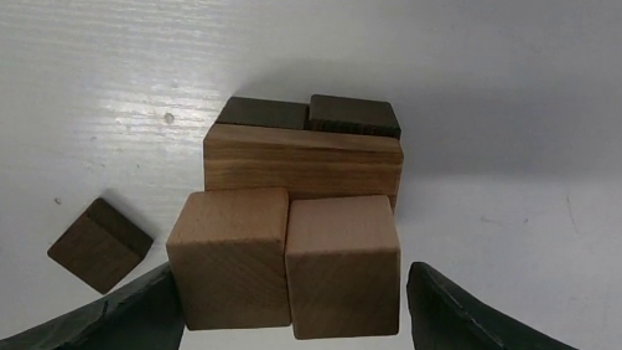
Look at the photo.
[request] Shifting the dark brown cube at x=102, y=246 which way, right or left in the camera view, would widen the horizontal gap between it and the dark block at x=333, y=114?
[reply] left
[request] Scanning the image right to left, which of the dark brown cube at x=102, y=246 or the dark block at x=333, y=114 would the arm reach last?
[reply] the dark brown cube
